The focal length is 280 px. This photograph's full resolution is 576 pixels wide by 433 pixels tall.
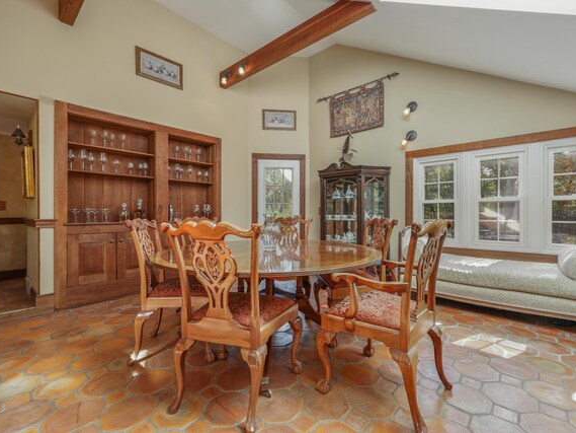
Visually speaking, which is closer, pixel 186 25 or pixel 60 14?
pixel 60 14

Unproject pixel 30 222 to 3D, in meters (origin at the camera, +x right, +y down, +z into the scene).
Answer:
(-2.86, 0.07, 3.19)

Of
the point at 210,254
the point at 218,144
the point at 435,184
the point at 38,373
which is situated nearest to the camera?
the point at 210,254

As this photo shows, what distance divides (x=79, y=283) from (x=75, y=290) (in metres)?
0.08

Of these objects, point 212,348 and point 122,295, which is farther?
point 122,295

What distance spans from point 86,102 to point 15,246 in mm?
2918

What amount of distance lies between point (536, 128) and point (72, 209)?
5442 mm

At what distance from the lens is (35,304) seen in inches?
116

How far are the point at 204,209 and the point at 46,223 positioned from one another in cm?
196

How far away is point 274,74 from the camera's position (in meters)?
5.17

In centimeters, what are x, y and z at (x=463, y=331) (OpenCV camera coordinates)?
(154, 100, 240)

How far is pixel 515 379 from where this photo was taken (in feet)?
5.55

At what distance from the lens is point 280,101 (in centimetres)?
517

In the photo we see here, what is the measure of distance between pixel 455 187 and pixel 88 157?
15.4 ft

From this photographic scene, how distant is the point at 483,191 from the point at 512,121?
861 mm

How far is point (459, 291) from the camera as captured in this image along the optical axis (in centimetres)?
290

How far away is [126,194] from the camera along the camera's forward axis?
386 cm

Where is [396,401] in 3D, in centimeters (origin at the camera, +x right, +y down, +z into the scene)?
(60, 103, 153)

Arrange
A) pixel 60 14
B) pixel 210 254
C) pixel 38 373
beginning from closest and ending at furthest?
pixel 210 254 → pixel 38 373 → pixel 60 14

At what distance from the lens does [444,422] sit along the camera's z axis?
137 centimetres

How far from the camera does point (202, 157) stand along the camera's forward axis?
463cm

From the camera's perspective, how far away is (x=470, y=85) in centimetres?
345

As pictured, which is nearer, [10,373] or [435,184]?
[10,373]
